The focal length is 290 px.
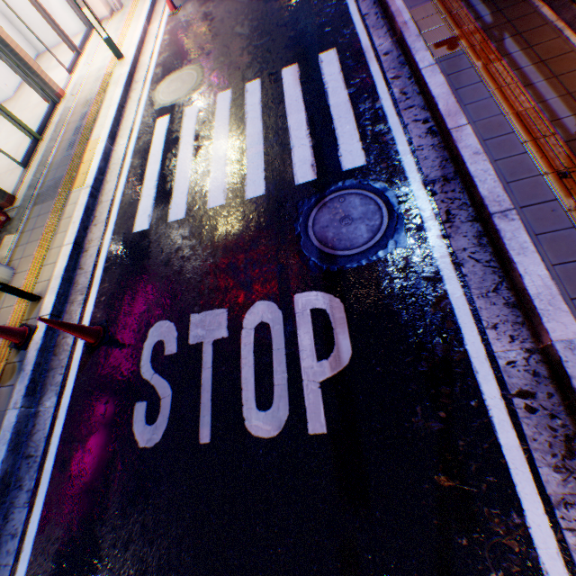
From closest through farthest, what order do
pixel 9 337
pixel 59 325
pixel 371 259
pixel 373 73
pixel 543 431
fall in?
1. pixel 543 431
2. pixel 371 259
3. pixel 59 325
4. pixel 9 337
5. pixel 373 73

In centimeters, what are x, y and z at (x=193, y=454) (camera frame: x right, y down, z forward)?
(-105, 184, 318)

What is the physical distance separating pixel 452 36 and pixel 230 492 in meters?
6.76

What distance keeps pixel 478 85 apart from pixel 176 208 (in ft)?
15.7

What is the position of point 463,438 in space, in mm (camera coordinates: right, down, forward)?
(1530, 1318, 2518)

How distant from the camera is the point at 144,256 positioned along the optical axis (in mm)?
4762

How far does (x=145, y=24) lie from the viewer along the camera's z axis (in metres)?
8.85

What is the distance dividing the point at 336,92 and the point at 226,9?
18.7ft

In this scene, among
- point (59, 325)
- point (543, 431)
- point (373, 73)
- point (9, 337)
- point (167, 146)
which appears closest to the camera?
point (543, 431)

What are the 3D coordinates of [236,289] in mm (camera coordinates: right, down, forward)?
(-705, 18, 3922)

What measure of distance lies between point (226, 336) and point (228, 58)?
22.0ft

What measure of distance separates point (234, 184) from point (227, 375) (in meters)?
3.10

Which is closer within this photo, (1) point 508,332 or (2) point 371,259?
(1) point 508,332

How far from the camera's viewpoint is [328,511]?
2.60 meters

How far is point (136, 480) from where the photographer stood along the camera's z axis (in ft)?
10.7

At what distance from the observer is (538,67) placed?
143 inches

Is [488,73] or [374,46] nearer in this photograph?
[488,73]

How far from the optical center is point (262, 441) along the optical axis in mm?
3018

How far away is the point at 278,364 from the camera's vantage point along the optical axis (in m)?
3.31

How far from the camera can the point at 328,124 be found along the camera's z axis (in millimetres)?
4711

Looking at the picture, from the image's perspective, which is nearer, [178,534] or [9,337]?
[178,534]

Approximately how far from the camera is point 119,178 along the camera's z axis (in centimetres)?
600

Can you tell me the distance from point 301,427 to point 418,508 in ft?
3.84
